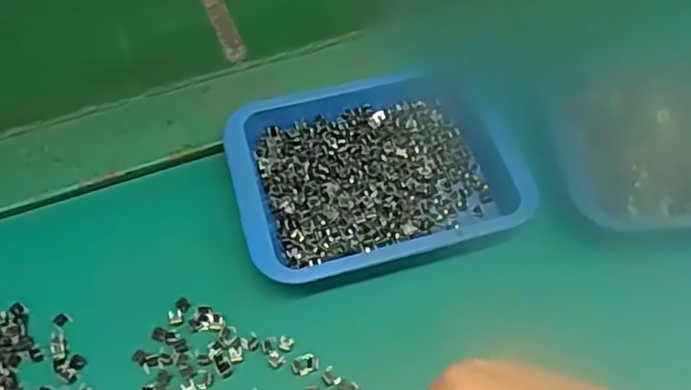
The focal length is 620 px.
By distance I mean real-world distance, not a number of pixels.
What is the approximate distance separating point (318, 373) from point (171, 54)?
24.3 cm

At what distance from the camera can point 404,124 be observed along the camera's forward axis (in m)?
0.379

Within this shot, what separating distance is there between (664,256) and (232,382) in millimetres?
237

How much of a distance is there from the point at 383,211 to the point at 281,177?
0.201 ft

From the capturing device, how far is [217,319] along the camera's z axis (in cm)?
31.8

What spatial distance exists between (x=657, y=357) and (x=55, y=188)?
339 mm

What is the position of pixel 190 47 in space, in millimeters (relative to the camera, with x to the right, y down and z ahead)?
(-106, -101, 428)

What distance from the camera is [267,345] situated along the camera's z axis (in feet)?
1.029

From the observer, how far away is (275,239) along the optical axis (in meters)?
0.338

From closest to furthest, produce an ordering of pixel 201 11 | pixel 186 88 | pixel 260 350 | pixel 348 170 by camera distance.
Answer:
pixel 260 350 < pixel 348 170 < pixel 186 88 < pixel 201 11

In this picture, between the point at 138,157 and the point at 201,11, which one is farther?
the point at 201,11

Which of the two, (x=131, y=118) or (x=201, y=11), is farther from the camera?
(x=201, y=11)

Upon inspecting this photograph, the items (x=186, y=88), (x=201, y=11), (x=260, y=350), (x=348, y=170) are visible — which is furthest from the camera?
(x=201, y=11)

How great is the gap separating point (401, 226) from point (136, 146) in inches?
6.44

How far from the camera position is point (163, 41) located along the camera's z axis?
432 millimetres

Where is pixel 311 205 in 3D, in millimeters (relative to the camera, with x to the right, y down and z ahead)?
(-19, 6, 348)

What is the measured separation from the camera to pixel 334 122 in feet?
1.238

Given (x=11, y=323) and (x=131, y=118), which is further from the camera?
(x=131, y=118)

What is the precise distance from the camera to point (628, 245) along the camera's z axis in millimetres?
344

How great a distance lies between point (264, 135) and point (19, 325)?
165 mm

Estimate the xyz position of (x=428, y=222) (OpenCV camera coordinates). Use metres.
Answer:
(0.046, 0.015, 0.346)

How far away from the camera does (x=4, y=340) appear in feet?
1.020

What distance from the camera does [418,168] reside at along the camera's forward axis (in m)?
0.363
